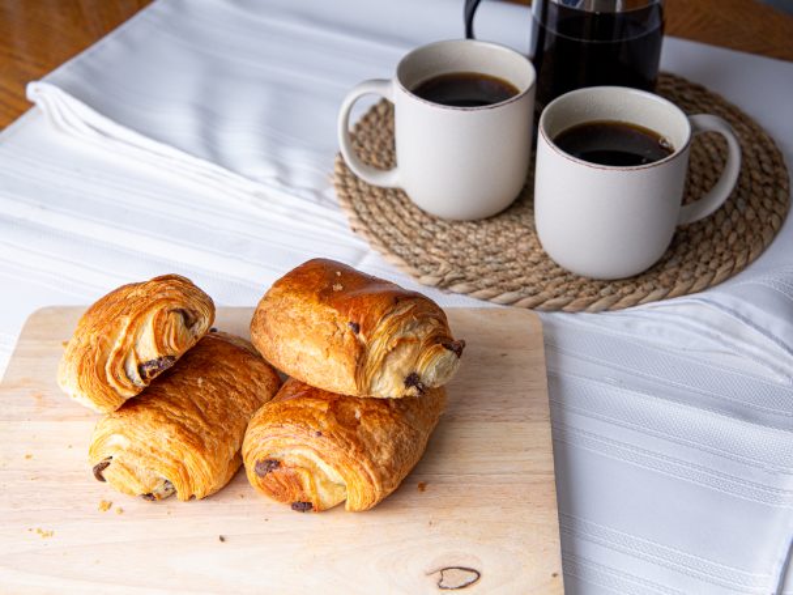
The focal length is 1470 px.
### For a two-finger grasp, how wide is the second white ceramic mug at column 618, row 196?
My estimate is 10.4 centimetres.

### For a two-finger grasp, how wide is the mug handle at column 725, row 174?
My estimate is 3.6 centimetres.

### For a two-finger grasp, how wide is the golden brown croissant at column 353, row 332?
My estimate is 6.1 centimetres.

### Out of the mug handle at column 725, row 174 and the golden brown croissant at column 353, row 332, which one is the farther away?
I'd go with the mug handle.

### Distance of the second white ceramic mug at column 618, row 196 from the lens?
The second white ceramic mug at column 618, row 196 sits about 81.1 centimetres away.

### what length is the black coffee in mug at column 614, row 144
It measures roughly 6.9 centimetres.

